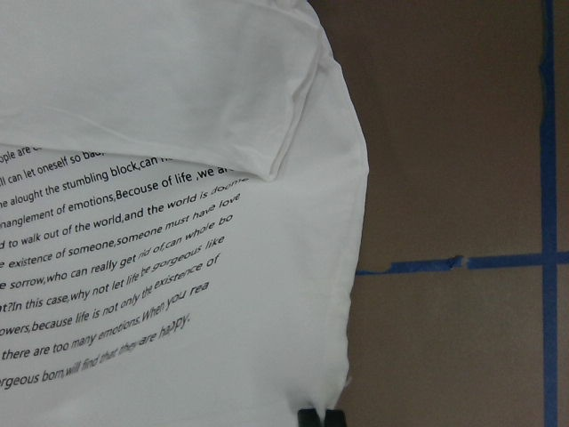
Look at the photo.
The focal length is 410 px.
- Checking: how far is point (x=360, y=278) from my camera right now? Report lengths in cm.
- 31.8 centimetres
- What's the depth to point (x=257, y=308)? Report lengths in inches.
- 9.5 inches
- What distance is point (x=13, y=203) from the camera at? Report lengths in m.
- 0.281 metres
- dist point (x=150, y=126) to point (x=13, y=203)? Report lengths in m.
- 0.108 metres
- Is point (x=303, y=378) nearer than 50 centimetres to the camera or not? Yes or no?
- Yes
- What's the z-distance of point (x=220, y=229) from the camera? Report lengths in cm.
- 25.8 centimetres
